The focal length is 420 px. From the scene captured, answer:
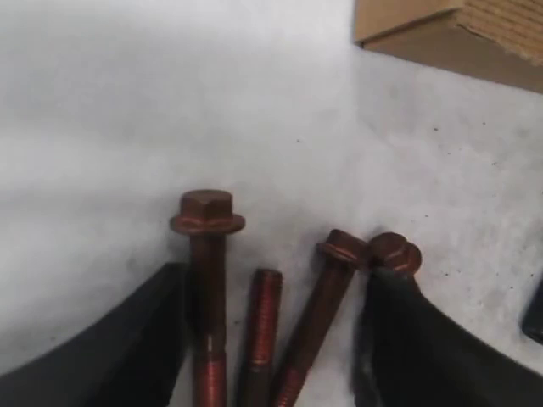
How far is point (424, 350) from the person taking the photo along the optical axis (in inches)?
3.18

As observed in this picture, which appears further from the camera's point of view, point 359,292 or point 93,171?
point 359,292

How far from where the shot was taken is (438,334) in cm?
8.2

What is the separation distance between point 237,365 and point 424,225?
0.081 meters

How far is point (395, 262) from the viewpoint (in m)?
0.126

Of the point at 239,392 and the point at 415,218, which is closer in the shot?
the point at 239,392

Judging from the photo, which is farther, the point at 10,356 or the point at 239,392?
the point at 239,392

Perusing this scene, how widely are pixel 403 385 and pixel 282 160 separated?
65 mm

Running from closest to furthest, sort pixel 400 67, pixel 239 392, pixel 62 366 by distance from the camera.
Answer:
pixel 62 366, pixel 239 392, pixel 400 67

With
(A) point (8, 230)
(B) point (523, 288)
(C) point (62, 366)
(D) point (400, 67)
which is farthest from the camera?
(B) point (523, 288)

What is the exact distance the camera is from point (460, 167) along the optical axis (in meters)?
0.158

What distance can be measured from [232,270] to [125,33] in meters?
0.067

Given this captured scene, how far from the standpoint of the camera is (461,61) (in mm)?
134

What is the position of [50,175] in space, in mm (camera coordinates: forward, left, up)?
(96, 50, 2)

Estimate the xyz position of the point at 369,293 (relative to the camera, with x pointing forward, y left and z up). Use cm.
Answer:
(11.8, -2.7, -3.0)

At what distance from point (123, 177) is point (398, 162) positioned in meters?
0.089

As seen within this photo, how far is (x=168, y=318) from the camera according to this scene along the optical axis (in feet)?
0.331

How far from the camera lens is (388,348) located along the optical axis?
102 mm

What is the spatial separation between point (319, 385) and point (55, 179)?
10.2 cm

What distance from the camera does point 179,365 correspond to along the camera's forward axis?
0.114 m

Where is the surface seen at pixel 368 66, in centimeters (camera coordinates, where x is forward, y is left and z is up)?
(13.4, -3.1, 3.8)

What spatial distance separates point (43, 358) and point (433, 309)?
7.7cm

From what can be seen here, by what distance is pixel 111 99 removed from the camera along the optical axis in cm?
10.0
